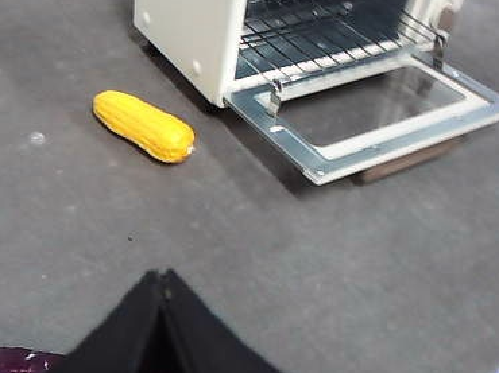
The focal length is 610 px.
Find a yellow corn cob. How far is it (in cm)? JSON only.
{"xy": [151, 128], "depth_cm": 61.8}
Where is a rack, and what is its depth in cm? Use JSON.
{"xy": [309, 31], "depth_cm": 81.6}
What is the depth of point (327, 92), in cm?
74.5
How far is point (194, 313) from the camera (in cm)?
10.7
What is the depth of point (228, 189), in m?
0.61
